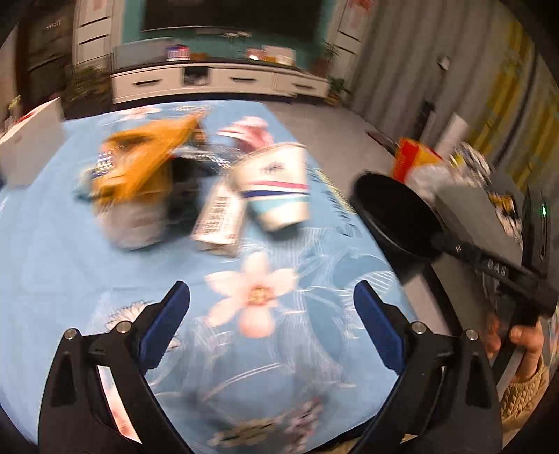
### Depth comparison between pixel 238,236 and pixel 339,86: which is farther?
pixel 339,86

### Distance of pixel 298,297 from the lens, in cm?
approx. 21 centimeters

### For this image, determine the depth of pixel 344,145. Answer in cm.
approx. 150 centimeters

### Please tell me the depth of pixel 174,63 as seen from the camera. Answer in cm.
approx. 122 centimeters

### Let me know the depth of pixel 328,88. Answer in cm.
approx. 200 centimeters

